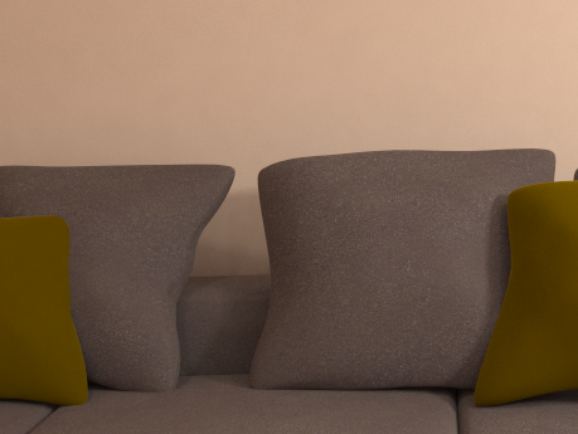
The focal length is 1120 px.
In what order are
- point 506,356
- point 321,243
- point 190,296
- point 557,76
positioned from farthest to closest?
1. point 557,76
2. point 190,296
3. point 321,243
4. point 506,356

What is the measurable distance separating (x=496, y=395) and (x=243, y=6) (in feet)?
4.71

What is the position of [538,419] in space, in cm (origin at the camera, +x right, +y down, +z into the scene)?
(54, 44, 238)

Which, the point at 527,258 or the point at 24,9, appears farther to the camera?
the point at 24,9

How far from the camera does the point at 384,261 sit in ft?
8.77

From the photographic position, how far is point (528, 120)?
326 cm

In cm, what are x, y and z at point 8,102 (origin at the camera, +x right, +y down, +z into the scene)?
(-83, -33, 345)

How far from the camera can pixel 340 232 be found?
2737 mm

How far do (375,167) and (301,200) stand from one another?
21 centimetres

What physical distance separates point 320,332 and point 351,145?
2.67ft

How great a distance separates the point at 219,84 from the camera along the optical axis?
3.36 metres

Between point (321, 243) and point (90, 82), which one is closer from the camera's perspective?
point (321, 243)

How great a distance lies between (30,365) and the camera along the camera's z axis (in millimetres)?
2768

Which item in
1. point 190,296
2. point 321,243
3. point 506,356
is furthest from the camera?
point 190,296

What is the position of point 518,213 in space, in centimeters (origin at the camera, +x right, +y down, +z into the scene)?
(54, -1, 263)

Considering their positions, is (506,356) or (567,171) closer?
(506,356)

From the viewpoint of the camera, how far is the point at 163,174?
307cm

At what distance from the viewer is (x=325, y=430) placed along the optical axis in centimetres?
237

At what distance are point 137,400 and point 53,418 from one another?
201 millimetres

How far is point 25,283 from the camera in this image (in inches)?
112

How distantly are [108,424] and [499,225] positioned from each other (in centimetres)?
104

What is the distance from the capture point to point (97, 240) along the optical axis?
9.61 ft

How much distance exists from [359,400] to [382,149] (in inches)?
38.1
